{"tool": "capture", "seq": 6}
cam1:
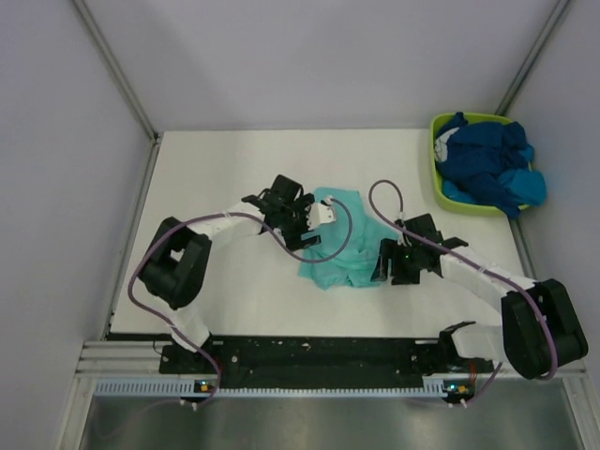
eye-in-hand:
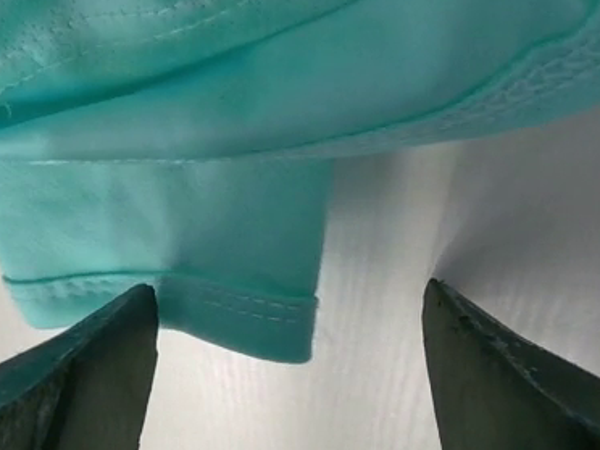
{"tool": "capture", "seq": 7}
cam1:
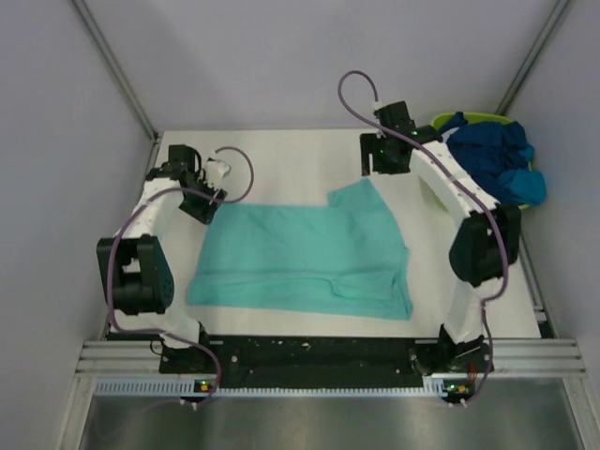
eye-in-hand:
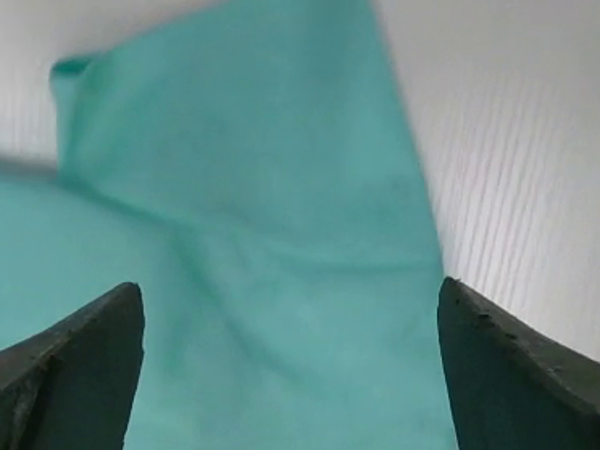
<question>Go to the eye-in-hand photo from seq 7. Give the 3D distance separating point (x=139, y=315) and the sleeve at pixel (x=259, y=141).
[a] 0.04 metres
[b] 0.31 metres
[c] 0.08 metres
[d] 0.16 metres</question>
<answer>d</answer>
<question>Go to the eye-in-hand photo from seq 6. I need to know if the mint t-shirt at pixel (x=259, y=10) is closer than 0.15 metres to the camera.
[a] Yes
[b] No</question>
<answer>a</answer>
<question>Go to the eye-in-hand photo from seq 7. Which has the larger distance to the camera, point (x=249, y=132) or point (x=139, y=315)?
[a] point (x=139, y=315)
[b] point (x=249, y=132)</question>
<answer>b</answer>
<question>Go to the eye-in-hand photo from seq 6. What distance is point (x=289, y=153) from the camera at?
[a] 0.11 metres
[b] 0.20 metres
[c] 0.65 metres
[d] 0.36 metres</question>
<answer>a</answer>
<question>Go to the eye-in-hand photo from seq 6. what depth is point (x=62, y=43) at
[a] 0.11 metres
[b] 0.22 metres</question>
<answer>a</answer>
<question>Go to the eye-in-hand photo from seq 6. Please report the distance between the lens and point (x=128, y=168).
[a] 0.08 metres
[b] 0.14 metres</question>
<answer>b</answer>
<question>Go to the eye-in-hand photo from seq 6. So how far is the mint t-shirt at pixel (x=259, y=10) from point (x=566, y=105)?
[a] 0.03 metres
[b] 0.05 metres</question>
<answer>b</answer>
